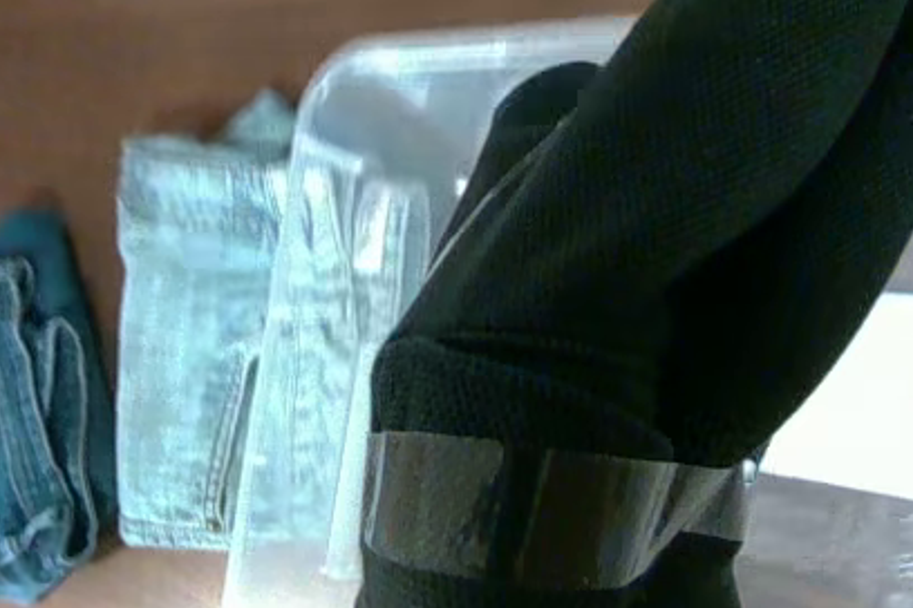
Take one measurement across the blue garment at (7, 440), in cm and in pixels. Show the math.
Real span ≈ 26.9 cm
Edge pixels: (1, 225), (13, 600)
Span in the image = sqrt((13 - 1)^2 + (600 - 225)^2) = 375 px
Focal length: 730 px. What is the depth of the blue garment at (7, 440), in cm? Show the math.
Depth = focal length * real span / span in the image = 730 * 26.9 / 375 = 52.4 cm
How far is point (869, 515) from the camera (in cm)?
26.6
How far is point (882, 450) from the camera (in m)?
0.265
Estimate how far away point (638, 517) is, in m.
0.069
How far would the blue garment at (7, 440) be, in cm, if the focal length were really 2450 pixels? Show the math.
Depth = focal length * real span / span in the image = 2450 * 26.9 / 375 = 175.7 cm
